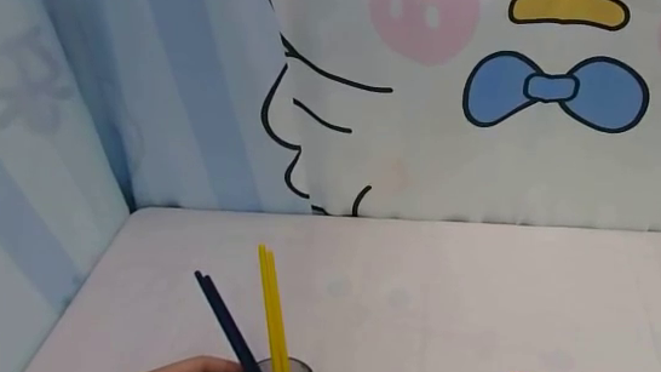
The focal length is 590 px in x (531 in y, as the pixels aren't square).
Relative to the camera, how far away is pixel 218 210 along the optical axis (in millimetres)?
833

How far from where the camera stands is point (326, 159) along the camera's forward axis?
0.749 m

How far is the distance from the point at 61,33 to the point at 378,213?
42.8 cm

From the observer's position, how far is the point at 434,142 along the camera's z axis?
0.697 meters

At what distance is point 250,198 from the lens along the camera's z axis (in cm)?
80.1

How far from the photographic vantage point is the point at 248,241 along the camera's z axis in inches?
30.38

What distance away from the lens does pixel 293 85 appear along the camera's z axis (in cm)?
69.2

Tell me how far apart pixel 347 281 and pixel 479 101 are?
0.919ft

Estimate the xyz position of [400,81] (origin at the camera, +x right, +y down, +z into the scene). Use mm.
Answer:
(77, -128, 646)

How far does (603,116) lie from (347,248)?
0.359 m

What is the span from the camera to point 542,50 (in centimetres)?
60.5

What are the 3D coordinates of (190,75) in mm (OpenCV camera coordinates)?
(-143, -129, 650)

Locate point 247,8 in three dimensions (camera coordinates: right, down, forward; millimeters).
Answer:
(-80, -192, 592)

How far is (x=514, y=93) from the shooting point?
2.097 ft

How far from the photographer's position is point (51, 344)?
681mm

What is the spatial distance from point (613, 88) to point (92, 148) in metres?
0.597
